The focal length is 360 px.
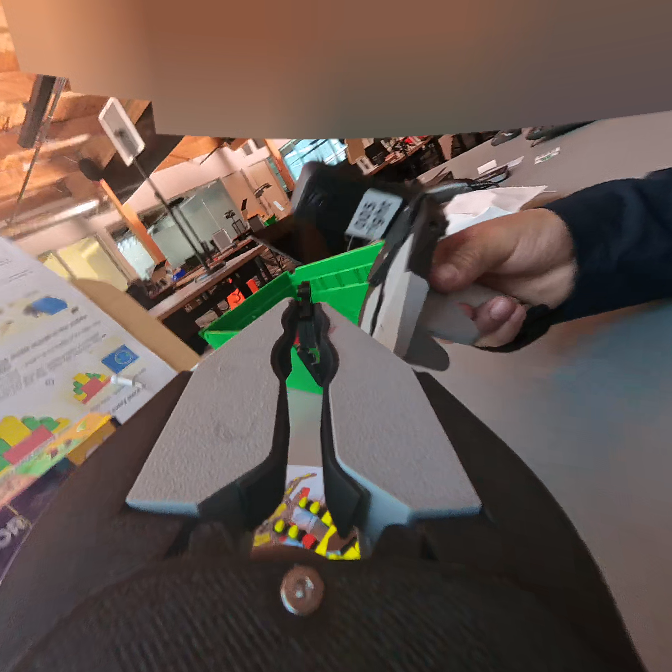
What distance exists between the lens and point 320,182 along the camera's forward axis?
0.26 meters

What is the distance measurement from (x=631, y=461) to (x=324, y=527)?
180mm

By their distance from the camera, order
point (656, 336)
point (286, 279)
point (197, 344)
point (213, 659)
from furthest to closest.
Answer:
point (197, 344)
point (286, 279)
point (656, 336)
point (213, 659)

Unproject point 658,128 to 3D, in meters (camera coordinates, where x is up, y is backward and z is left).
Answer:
(0.315, -0.595, -0.482)

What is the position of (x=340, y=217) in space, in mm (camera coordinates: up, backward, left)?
(92, -282, -1)

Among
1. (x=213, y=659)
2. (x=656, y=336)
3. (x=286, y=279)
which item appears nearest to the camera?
(x=213, y=659)

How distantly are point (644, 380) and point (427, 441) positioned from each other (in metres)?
0.25

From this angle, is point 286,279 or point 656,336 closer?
point 656,336

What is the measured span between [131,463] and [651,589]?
8.26 inches

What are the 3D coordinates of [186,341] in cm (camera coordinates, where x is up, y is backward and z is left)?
(-3.0, -208.4, 90.6)

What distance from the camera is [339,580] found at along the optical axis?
0.167 feet

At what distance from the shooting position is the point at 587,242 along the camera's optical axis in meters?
0.26

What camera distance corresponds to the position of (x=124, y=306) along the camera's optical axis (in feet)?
1.35

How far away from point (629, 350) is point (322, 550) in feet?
0.84

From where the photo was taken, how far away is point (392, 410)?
0.09 metres

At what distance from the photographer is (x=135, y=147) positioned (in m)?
2.10

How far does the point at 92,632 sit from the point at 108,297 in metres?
0.44

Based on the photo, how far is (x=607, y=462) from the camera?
8.51 inches

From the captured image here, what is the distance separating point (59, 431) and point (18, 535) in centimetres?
13.0

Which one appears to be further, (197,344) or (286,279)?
(197,344)

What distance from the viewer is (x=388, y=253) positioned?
0.26 m

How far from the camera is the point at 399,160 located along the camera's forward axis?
384.4 centimetres

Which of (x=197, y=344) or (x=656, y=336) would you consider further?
(x=197, y=344)
